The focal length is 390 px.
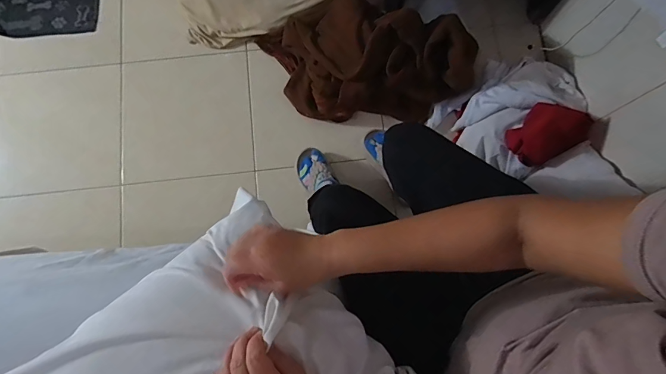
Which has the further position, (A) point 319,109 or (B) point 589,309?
(A) point 319,109

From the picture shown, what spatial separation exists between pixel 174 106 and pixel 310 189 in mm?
517

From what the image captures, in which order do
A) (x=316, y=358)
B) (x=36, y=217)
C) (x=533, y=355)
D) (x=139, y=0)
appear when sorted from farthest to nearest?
(x=139, y=0) → (x=36, y=217) → (x=316, y=358) → (x=533, y=355)

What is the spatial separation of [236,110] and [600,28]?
0.99m

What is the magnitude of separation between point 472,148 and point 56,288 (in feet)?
3.10

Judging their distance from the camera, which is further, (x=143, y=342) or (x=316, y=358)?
(x=316, y=358)

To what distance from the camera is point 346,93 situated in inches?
44.93

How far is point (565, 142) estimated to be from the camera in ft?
3.36

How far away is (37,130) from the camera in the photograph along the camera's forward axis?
1190 mm

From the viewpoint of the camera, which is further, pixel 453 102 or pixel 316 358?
pixel 453 102

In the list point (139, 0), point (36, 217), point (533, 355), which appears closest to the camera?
point (533, 355)

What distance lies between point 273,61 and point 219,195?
0.44 meters

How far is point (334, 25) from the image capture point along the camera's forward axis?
1090mm

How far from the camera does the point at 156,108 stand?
1217 mm

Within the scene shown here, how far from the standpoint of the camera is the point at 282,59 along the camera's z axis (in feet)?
3.93

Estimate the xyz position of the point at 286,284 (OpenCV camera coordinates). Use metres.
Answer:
(-0.050, 0.105, 0.417)

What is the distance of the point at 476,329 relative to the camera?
1.548 feet

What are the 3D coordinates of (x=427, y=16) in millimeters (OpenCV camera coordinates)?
(300, -541, 1241)

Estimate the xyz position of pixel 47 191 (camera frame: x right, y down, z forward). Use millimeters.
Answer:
(-829, 13, 1136)

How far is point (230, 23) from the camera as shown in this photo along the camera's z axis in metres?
1.19

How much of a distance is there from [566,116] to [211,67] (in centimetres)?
102.8

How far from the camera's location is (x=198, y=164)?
1211 mm

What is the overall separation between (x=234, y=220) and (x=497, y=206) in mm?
314
